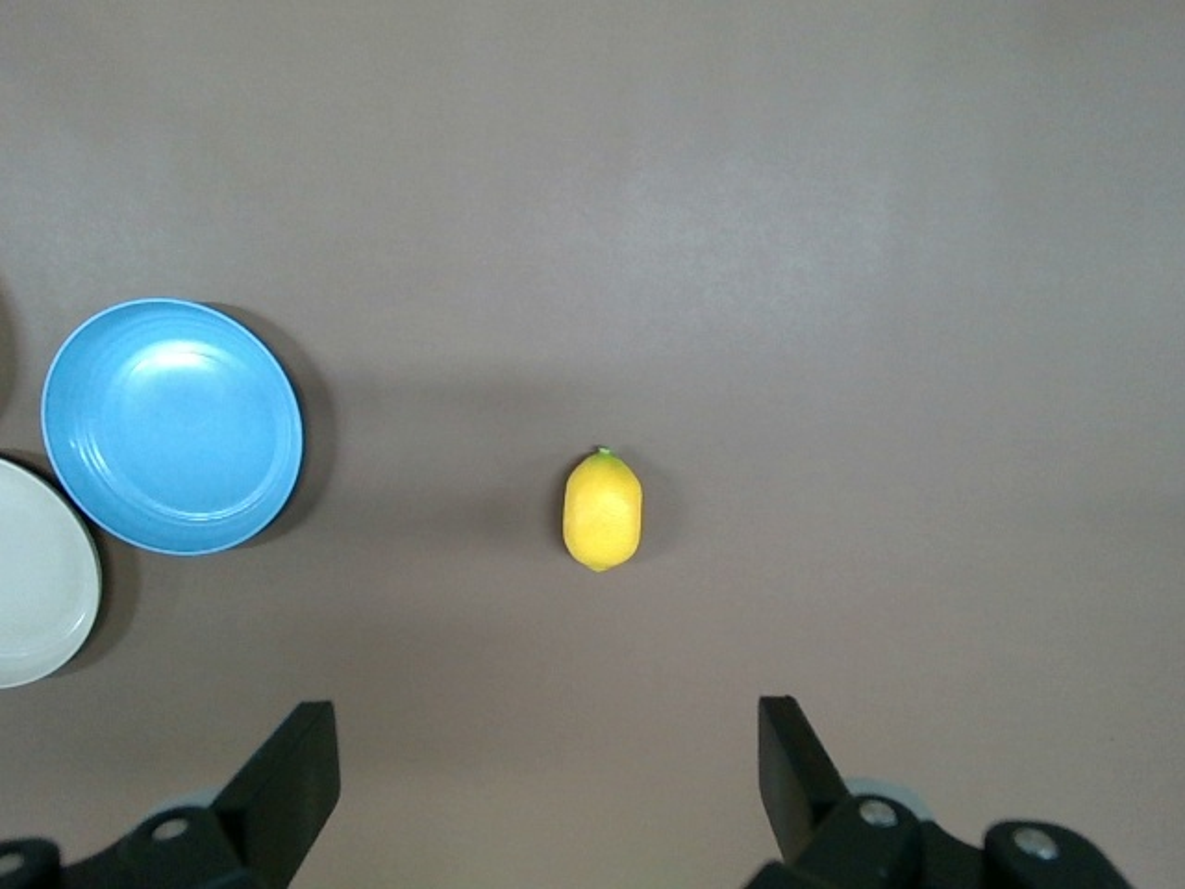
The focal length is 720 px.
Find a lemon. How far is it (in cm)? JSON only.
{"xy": [602, 495], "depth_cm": 50.4}
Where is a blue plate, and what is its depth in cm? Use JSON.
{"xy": [171, 415], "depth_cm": 55.1}
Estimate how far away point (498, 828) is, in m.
0.622
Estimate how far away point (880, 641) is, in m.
0.588
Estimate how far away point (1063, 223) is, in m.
0.529
